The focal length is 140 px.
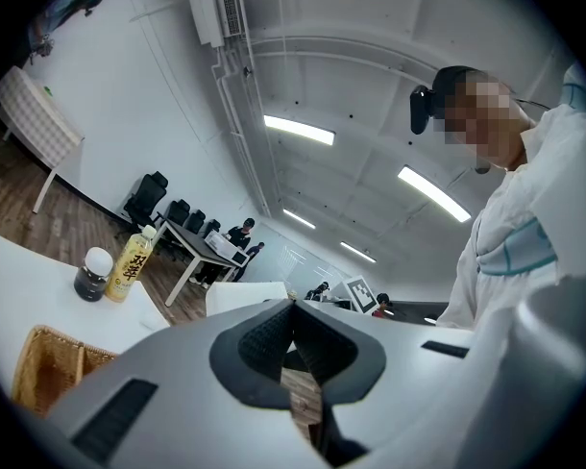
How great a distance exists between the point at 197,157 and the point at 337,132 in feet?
8.94

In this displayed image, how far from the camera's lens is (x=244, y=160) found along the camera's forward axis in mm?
3078

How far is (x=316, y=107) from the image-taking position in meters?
2.02

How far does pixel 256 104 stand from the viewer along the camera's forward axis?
86.48 inches

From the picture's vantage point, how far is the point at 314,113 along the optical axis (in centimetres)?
215.5

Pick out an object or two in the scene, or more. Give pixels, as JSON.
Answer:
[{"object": "yellow drink bottle", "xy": [130, 267]}, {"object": "white table", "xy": [25, 277]}, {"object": "white-coated person", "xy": [524, 247]}, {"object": "wicker basket", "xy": [43, 369]}]

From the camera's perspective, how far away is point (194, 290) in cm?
196.2

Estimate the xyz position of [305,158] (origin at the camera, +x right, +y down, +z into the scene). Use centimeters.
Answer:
(29.6, -188.3, 332.1)

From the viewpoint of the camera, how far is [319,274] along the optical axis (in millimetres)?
4960

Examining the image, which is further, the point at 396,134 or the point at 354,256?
the point at 354,256

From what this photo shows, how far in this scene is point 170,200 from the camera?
2315 mm

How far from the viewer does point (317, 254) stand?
5.21 metres

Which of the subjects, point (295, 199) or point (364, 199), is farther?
point (295, 199)

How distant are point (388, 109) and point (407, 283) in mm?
4268

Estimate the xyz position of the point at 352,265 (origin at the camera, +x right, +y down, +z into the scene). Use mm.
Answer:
(2151, 1145, 5034)

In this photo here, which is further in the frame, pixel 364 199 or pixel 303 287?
pixel 303 287

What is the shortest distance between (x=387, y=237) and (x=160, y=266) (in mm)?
5436

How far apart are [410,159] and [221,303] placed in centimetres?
296.2
